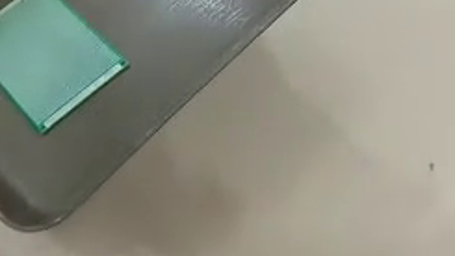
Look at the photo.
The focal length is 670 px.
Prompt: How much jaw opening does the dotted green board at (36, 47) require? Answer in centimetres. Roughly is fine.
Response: 8 cm

